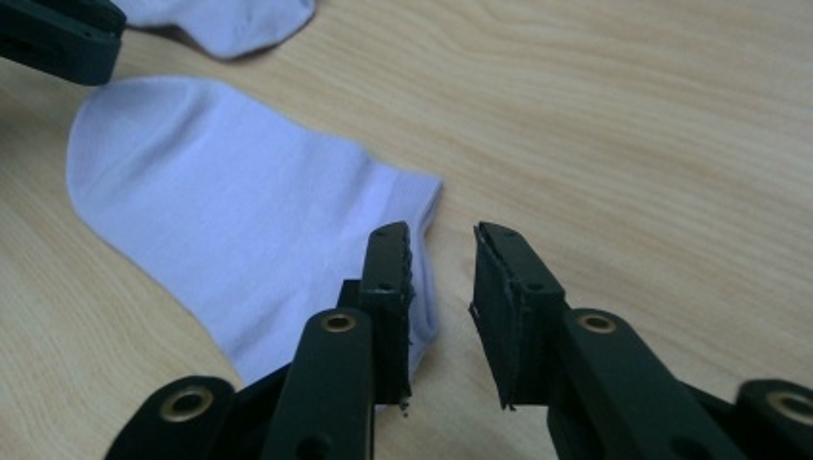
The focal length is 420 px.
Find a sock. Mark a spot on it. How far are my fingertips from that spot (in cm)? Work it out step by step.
Where the fingertips would meet: at (438, 254), depth ≈ 11.2 cm
Sock: at (238, 200), depth ≈ 16.3 cm
Ahead = object depth - fingertip depth = 16.3 - 11.2 = 5.1 cm
Right of the fingertips ≈ -7.4 cm
Down from the fingertips ≈ -1.8 cm
Straight-line distance = sqrt(ahead^2 + right^2 + down^2) = sqrt(5.1^2 + (-7.4)^2 + (-1.8)^2) = 9.2 cm
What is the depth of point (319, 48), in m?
0.202
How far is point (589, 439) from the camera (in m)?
0.063
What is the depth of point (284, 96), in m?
0.189
